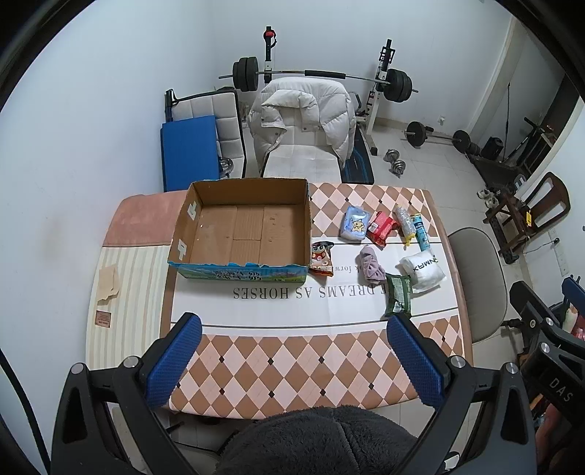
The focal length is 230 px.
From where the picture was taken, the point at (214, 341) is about 50.1cm away.
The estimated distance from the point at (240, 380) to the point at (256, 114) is 127.0cm.
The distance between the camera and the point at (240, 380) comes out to 45.8cm.
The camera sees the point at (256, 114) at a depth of 111.6cm.
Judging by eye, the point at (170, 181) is 102.0cm from the camera.
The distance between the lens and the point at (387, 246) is 63.7cm.
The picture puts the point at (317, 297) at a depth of 56.4cm.
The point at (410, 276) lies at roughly 56.8cm from the camera.
